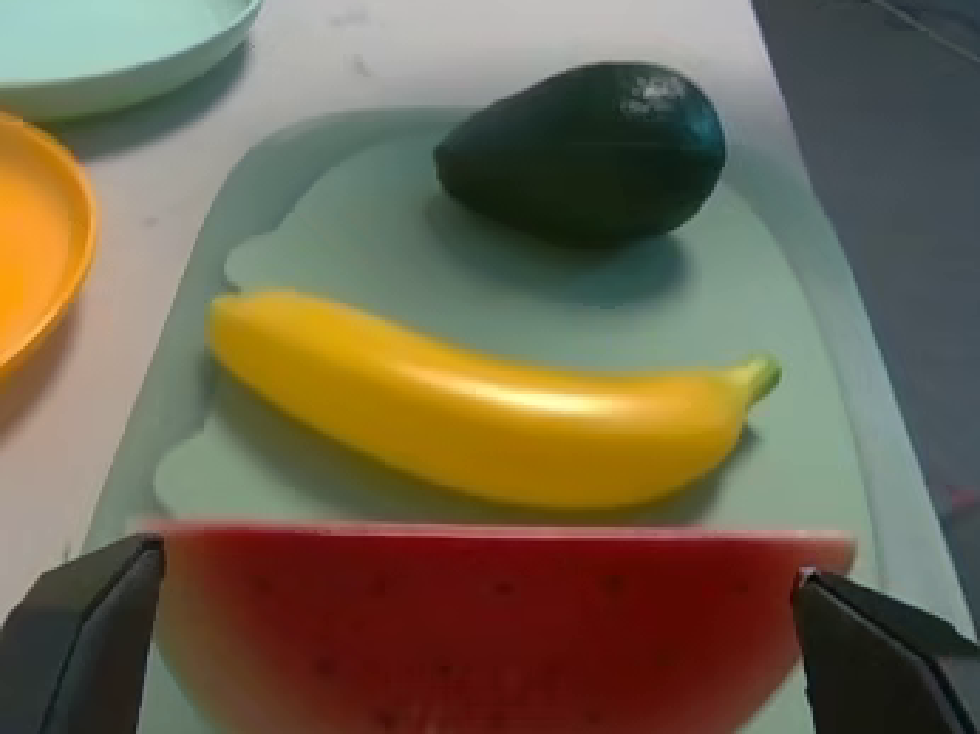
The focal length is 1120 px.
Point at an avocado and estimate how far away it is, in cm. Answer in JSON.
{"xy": [601, 154], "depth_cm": 35.7}
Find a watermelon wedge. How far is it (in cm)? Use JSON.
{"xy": [457, 684], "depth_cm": 19.8}
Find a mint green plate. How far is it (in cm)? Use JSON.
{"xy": [29, 7], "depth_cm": 50.1}
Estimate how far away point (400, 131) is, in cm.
43.8
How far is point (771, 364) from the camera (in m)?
0.321
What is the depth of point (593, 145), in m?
0.357
